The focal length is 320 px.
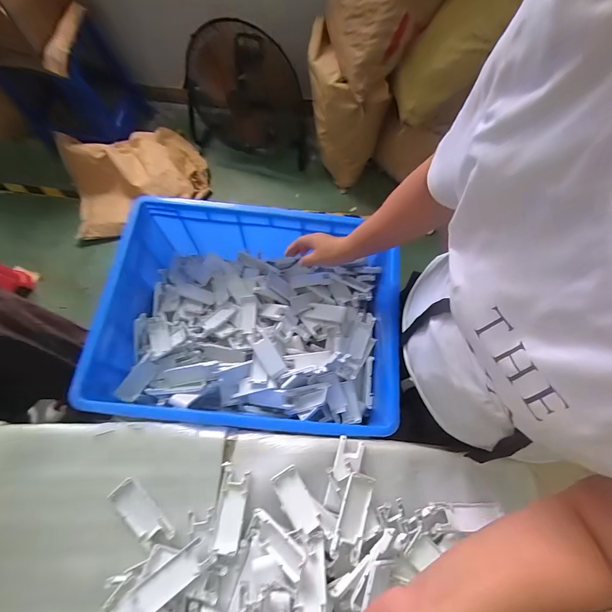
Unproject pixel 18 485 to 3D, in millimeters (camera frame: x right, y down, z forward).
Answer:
(-416, 262, 469)

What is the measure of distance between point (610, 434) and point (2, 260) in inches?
77.77

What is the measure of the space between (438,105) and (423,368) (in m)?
1.166

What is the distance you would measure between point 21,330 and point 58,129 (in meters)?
1.140

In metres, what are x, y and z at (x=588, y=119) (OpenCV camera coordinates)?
(0.150, -0.099, 0.166)

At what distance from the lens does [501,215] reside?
8.76 inches

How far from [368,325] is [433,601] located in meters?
0.475

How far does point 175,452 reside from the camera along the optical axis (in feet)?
1.592

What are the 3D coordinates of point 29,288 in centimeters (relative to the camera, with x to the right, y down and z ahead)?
(-110.9, -6.5, 132.8)

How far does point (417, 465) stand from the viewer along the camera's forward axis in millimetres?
479

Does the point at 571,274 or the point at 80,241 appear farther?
the point at 80,241

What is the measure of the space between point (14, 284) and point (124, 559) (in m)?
1.290

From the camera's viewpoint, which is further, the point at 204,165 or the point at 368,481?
the point at 204,165

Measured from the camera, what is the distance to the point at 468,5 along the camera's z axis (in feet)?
3.164

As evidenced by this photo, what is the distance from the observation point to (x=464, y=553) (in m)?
0.287

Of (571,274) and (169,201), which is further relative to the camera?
(169,201)

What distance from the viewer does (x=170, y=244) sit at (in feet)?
2.563

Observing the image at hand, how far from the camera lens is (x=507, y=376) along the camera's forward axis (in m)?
0.238

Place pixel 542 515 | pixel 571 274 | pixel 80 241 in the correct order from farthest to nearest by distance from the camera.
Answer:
pixel 80 241 > pixel 542 515 > pixel 571 274

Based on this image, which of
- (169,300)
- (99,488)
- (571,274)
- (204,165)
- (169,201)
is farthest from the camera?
(204,165)

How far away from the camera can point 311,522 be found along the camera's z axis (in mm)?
419

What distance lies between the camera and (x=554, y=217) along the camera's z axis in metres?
0.194

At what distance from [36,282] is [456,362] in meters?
1.628
